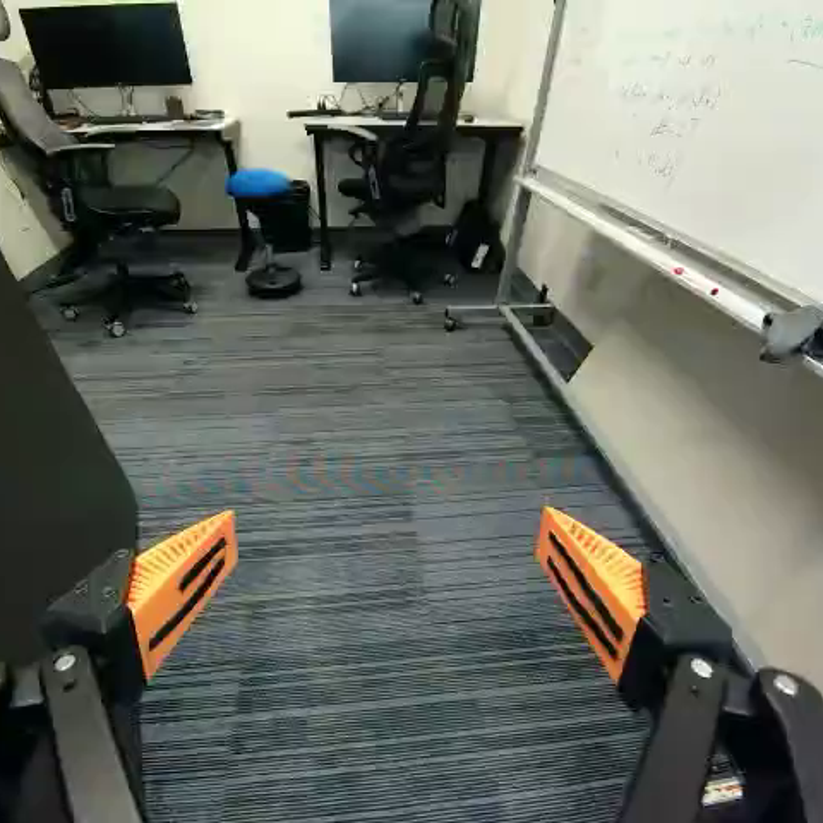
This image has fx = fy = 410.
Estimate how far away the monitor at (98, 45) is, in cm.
217.1
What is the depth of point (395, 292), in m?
2.384
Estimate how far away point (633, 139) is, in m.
1.060
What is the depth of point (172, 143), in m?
2.592
